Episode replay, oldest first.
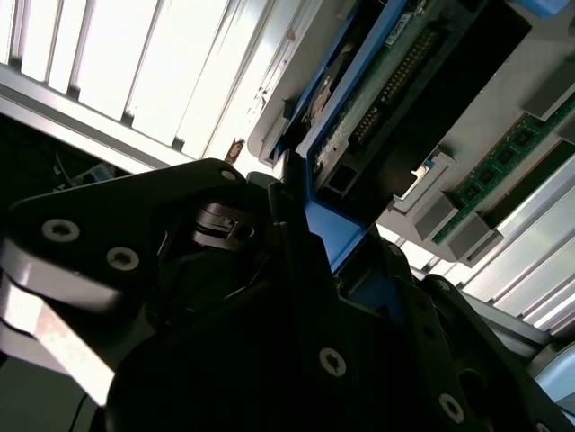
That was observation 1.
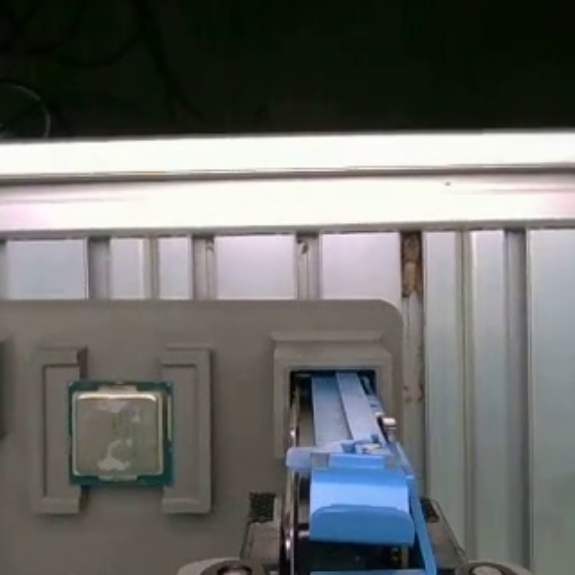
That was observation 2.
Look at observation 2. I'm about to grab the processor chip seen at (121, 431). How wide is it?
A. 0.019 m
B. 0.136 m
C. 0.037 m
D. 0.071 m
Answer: C. 0.037 m
